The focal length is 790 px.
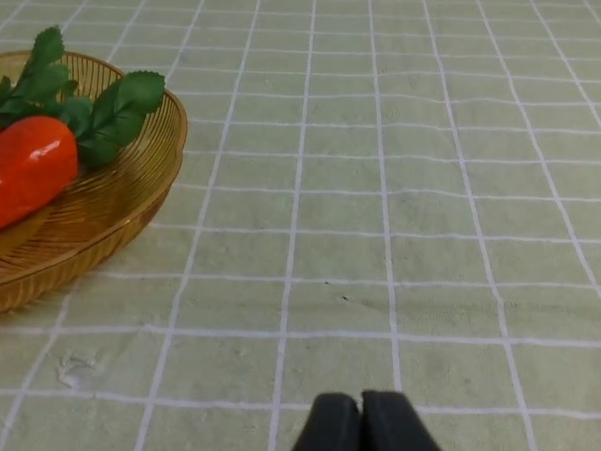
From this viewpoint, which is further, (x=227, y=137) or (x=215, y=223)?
(x=227, y=137)

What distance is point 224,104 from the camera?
52.9cm

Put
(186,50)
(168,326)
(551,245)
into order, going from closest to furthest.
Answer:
1. (168,326)
2. (551,245)
3. (186,50)

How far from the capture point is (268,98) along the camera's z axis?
21.15 inches

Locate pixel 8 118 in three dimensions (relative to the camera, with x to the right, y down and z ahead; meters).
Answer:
(-0.160, -0.058, 0.444)

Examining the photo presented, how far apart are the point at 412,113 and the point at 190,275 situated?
21.6 cm

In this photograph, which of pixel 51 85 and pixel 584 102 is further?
pixel 584 102

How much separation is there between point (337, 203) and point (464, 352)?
5.02 inches

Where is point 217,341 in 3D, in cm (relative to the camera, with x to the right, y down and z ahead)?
(-3.6, 5.0, 33.8)

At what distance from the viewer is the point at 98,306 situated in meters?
0.36

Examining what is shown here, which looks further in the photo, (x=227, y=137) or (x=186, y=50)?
(x=186, y=50)

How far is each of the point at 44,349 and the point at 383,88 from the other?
12.22 inches

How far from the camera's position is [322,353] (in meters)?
0.33

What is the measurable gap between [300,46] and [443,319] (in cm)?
32.4

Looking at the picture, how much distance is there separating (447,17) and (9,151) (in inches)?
15.95

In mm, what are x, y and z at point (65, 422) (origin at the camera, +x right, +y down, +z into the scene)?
(-88, 74, 301)

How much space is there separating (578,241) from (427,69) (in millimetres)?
221

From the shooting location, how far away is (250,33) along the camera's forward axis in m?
0.63

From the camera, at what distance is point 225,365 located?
32.5 centimetres

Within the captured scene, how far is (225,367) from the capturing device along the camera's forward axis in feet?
1.06

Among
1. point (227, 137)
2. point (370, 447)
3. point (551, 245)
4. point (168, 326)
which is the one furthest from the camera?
point (227, 137)

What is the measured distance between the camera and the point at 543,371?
32.3 cm

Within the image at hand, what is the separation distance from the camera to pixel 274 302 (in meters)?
0.36
